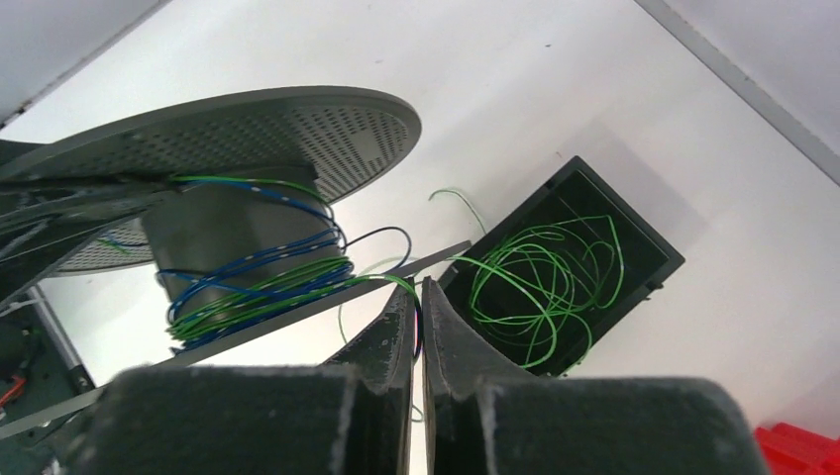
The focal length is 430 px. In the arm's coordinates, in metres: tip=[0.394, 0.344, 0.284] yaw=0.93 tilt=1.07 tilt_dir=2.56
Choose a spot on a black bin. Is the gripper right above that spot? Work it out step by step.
Black bin: pixel (576, 197)
Going straight down, the gripper lands at: (453, 302)
Error right in the image ≈ 0.115 m
Error up in the image ≈ 0.095 m
Image right, in the arm's axes = (cos(yaw), sin(yaw)) = (cos(0.93), sin(0.93)) = (0.598, 0.802)
Image up, in the arm's axes = (-sin(yaw), cos(yaw)) = (-0.802, 0.598)
Move = error right · image right + error up · image up = 0.115 · (0.598, 0.802) + 0.095 · (-0.802, 0.598) = (-0.007, 0.149) m
New position = tip + move = (0.394, 0.344) + (-0.007, 0.149) = (0.387, 0.493) m
Length of the move = √((-0.007)² + 0.149²) = 0.149 m
Lined up (within 0.02 m)? 0.149 ≥ 0.02, so no
